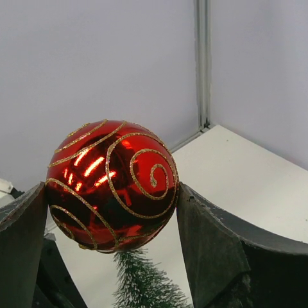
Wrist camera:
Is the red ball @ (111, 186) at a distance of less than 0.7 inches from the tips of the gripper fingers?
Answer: nope
